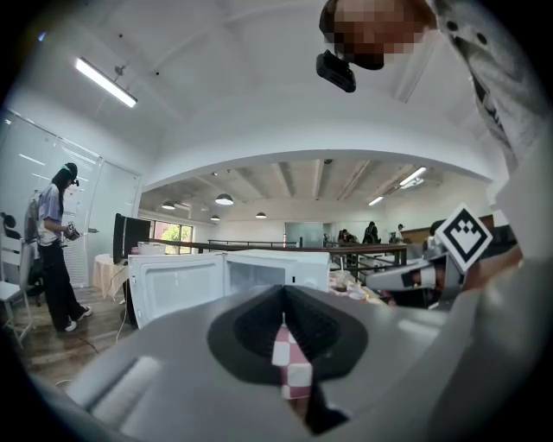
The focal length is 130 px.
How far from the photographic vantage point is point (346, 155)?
143.2 centimetres

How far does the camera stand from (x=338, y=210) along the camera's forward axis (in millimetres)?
5437

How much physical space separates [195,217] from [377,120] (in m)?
6.269

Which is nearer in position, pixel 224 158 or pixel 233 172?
pixel 224 158

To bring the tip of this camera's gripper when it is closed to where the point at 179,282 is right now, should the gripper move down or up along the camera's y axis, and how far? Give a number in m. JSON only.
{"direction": "down", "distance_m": 0.159}

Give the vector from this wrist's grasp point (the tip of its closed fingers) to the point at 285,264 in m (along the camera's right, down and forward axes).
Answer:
(0.016, 0.093, 0.316)

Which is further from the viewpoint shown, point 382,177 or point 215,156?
point 382,177

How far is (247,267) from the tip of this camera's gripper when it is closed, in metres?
0.658

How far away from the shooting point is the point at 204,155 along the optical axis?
1.775 meters

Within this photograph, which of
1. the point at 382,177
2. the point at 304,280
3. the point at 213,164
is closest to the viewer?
the point at 304,280

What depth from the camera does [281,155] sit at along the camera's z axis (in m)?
1.541

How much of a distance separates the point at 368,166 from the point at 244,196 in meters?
5.068

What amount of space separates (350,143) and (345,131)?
0.202 m

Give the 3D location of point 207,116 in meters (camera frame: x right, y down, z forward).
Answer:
(-1.353, -2.017, 1.915)

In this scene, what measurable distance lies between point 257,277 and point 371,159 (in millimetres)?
1888

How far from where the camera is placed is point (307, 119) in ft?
4.861

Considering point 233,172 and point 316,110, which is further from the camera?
point 233,172

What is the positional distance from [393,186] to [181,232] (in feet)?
27.597

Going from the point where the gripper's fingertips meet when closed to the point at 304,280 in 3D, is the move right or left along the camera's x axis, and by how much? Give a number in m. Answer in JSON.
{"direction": "right", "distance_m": 0.070}

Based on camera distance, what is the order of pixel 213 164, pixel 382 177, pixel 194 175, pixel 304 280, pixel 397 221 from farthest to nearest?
pixel 397 221
pixel 382 177
pixel 194 175
pixel 213 164
pixel 304 280

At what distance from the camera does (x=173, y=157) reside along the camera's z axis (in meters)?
2.002

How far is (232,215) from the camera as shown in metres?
6.059

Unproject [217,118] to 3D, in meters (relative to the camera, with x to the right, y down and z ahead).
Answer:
(-1.090, -1.830, 1.845)

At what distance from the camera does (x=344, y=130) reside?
4.463ft

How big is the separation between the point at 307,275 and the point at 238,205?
20.368 feet

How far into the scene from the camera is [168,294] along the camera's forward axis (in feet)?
1.043

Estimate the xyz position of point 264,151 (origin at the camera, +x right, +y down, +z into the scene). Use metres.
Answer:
(-0.173, -0.885, 1.533)
